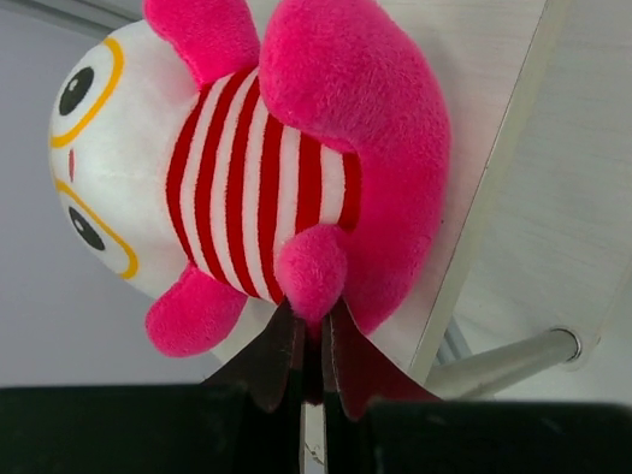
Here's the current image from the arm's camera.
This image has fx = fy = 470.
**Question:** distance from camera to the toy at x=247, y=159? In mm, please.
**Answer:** 151 mm

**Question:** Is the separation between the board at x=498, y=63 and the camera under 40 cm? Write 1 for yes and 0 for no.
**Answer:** 1

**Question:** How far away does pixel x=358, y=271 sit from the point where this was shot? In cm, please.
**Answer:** 14 cm

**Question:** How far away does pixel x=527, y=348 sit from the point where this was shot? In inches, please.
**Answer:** 13 in

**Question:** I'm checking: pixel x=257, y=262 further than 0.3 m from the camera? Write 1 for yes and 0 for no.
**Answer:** 0

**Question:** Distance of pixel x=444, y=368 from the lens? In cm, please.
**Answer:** 26 cm

